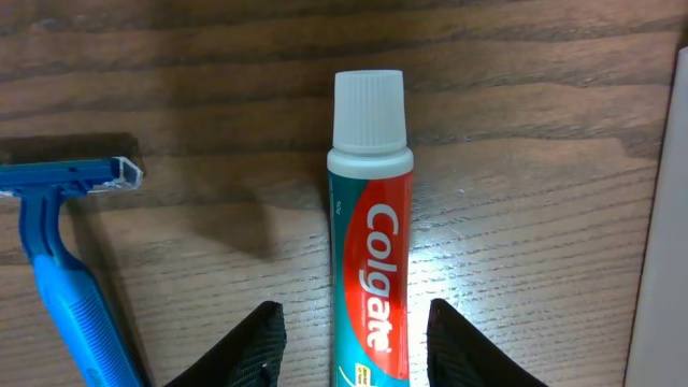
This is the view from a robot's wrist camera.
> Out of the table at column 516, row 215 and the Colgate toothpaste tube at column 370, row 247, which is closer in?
the Colgate toothpaste tube
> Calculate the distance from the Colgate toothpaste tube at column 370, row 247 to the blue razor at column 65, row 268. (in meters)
0.080 m
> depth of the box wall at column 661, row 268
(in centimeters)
11.3 cm
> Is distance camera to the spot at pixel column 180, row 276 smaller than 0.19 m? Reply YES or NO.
YES
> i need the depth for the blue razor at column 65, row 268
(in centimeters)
9.1 cm
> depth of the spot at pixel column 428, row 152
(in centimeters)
10.1 cm
